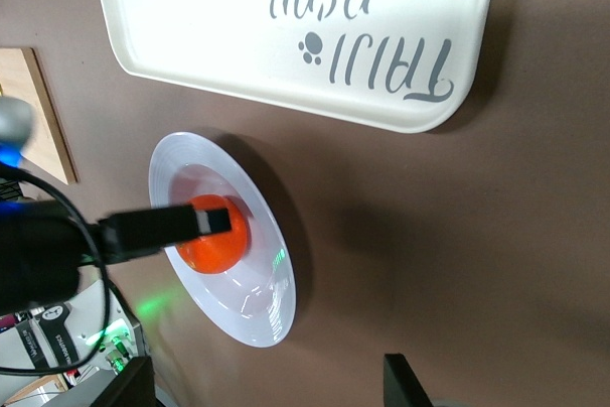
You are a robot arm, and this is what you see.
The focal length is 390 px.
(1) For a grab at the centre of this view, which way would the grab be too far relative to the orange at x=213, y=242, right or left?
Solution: right
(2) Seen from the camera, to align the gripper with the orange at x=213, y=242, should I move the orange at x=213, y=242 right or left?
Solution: right
